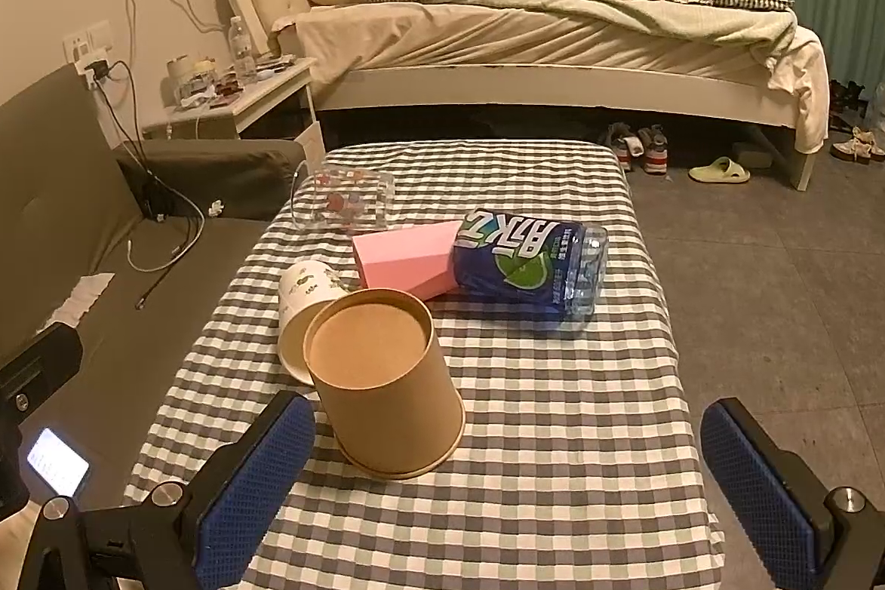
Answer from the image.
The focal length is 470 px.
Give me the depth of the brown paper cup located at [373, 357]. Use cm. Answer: 23.5 cm
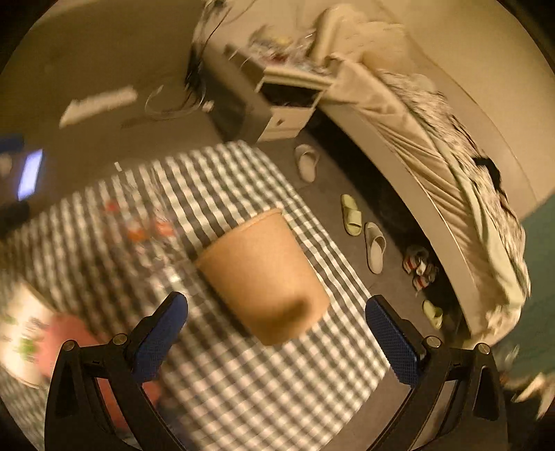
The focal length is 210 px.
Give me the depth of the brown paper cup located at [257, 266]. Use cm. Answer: 13.6 cm
